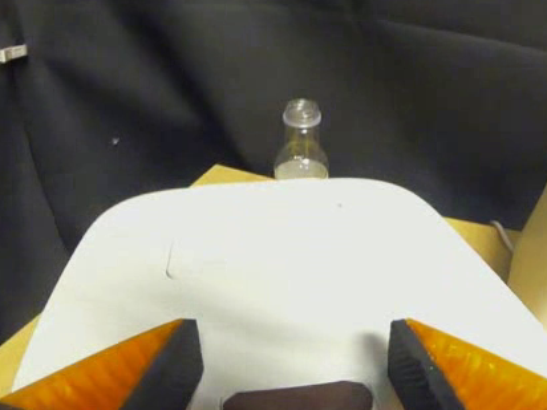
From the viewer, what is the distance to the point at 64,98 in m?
0.72

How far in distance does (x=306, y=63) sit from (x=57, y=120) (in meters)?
0.51

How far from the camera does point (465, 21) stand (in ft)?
1.42

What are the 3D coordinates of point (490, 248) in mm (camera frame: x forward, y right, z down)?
(516, 290, 75)

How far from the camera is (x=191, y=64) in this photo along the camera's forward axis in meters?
0.61

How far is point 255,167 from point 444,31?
0.38m

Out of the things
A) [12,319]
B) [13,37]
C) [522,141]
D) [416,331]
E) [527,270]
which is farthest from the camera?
[12,319]

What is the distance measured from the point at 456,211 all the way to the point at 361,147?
0.19m

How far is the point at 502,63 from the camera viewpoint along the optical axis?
0.45 meters

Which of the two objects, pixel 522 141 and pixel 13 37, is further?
pixel 13 37

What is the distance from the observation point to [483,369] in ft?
0.36

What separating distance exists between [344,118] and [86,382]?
533 mm

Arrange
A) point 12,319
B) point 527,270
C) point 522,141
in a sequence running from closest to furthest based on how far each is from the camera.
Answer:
point 527,270
point 522,141
point 12,319

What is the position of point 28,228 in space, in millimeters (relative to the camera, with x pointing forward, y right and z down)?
(797, -521, 74)

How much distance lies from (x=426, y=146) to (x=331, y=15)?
0.24 m

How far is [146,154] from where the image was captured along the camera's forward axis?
2.546 ft

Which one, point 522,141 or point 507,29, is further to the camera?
point 522,141

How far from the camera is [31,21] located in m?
0.62

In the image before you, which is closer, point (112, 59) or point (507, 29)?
point (507, 29)

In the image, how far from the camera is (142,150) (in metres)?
0.77

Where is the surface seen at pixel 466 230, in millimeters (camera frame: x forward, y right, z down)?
(564, 276, 48)

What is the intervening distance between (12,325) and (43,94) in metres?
0.58

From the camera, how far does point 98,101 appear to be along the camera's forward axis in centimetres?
71.8
